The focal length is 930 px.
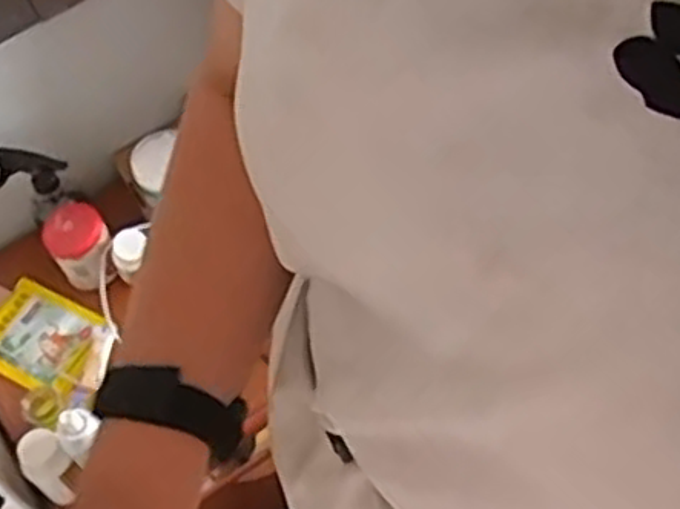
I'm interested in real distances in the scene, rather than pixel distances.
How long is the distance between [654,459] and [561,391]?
0.097 feet

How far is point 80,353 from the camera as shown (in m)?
1.082

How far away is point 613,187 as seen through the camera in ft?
0.686

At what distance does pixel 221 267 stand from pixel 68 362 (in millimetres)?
701

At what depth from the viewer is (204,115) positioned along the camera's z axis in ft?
1.481

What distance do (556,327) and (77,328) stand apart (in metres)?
0.953

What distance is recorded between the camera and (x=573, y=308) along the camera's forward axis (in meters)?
0.224

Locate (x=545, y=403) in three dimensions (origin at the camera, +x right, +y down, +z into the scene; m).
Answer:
(0.053, 0.039, 0.237)

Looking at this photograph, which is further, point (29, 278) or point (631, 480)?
point (29, 278)

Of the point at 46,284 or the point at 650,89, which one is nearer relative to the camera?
the point at 650,89

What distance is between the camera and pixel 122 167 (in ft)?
3.846

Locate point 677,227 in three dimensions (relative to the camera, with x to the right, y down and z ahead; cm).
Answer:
(7.3, -0.6, 19.9)

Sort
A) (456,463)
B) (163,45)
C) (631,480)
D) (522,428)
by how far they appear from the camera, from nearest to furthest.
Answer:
(631,480) → (522,428) → (456,463) → (163,45)

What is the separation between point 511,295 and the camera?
0.239 metres

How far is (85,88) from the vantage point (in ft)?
3.550

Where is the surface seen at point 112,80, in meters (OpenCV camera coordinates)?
(-0.267, -0.205, 1.097)

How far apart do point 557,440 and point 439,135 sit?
0.277 feet

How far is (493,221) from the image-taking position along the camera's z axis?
0.772ft

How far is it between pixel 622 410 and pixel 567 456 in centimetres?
2.7

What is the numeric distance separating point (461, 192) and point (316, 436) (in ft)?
0.816

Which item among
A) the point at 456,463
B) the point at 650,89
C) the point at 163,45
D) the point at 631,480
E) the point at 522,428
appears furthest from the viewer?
the point at 163,45

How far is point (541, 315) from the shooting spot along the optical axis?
9.14 inches

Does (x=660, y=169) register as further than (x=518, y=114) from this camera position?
No
